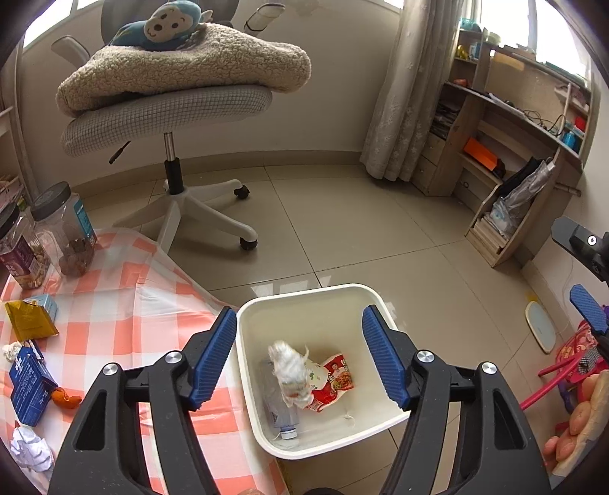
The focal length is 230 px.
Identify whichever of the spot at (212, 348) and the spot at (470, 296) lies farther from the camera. The spot at (470, 296).
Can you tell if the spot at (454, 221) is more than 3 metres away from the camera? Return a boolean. False
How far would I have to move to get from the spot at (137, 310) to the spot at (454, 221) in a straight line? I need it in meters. 1.412 metres.
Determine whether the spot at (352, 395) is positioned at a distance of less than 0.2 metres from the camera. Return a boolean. False
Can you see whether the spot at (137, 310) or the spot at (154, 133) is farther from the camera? The spot at (154, 133).
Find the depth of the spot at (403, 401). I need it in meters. 0.062 metres.
